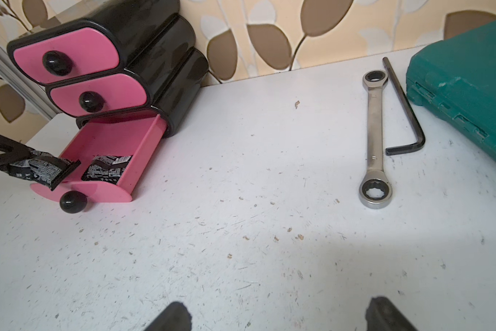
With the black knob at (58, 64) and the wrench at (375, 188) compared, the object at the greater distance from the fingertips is the black knob.
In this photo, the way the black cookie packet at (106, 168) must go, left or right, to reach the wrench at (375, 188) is right.
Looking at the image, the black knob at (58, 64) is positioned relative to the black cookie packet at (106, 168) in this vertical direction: up.
